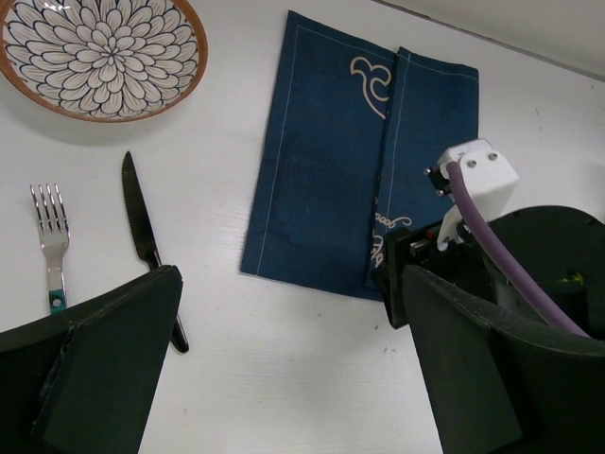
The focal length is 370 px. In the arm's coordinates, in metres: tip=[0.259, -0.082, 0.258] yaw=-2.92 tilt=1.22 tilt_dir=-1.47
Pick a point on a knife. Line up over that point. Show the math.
Knife: pixel (144, 232)
Going straight down, the gripper lands at: (226, 321)
Gap right in the image ≈ -0.087 m
Gap up in the image ≈ 0.086 m
Image right, in the arm's axes = (cos(yaw), sin(yaw)) = (cos(-2.92), sin(-2.92)) = (-0.976, -0.220)
Image up, in the arm's axes = (-sin(yaw), cos(yaw)) = (0.220, -0.976)
Move = gap right × image right + gap up × image up = -0.087 × (-0.976, -0.220) + 0.086 × (0.220, -0.976) = (0.104, -0.065) m
Goal = tip + move = (0.259, -0.082) + (0.104, -0.065) = (0.363, -0.147) m
Length of the move = √(0.104² + (-0.065)²) = 0.123 m
Lined up before the move (within 0.02 m)? 0.123 ≥ 0.02, so no
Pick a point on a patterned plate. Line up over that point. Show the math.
Patterned plate: pixel (100, 52)
Going straight down, the gripper lands at: (226, 321)
Gap right in the image ≈ -0.155 m
Gap up in the image ≈ 0.285 m
Image right, in the arm's axes = (cos(yaw), sin(yaw)) = (cos(-2.92), sin(-2.92)) = (-0.976, -0.220)
Image up, in the arm's axes = (-sin(yaw), cos(yaw)) = (0.220, -0.976)
Move = gap right × image right + gap up × image up = -0.155 × (-0.976, -0.220) + 0.285 × (0.220, -0.976) = (0.214, -0.244) m
Goal = tip + move = (0.259, -0.082) + (0.214, -0.244) = (0.473, -0.326) m
Length of the move = √(0.214² + (-0.244)²) = 0.325 m
Lined up before the move (within 0.02 m)? 0.325 ≥ 0.02, so no
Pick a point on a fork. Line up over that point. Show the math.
Fork: pixel (52, 241)
Going straight down, the gripper lands at: (226, 321)
Gap right in the image ≈ -0.167 m
Gap up in the image ≈ 0.070 m
Image right, in the arm's axes = (cos(yaw), sin(yaw)) = (cos(-2.92), sin(-2.92)) = (-0.976, -0.220)
Image up, in the arm's axes = (-sin(yaw), cos(yaw)) = (0.220, -0.976)
Move = gap right × image right + gap up × image up = -0.167 × (-0.976, -0.220) + 0.070 × (0.220, -0.976) = (0.178, -0.032) m
Goal = tip + move = (0.259, -0.082) + (0.178, -0.032) = (0.437, -0.114) m
Length of the move = √(0.178² + (-0.032)²) = 0.181 m
Lined up before the move (within 0.02 m)? 0.181 ≥ 0.02, so no
